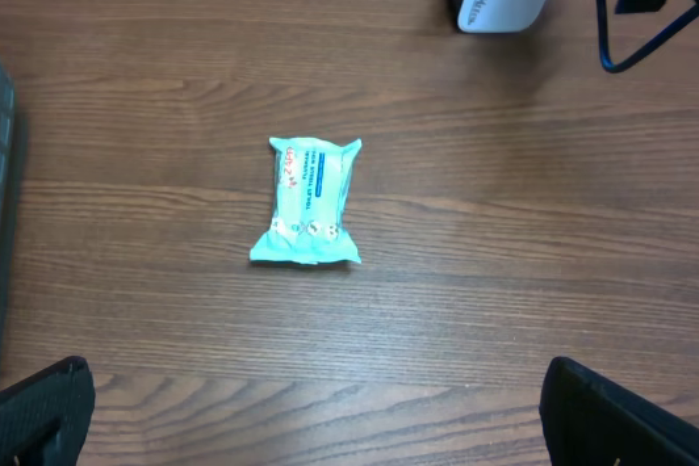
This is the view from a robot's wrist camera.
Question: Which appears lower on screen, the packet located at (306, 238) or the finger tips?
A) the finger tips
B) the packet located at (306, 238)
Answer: A

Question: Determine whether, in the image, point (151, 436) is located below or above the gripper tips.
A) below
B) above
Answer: A

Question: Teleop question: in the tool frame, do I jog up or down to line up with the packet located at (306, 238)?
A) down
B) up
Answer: A

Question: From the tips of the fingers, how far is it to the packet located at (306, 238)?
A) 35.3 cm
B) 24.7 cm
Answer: B

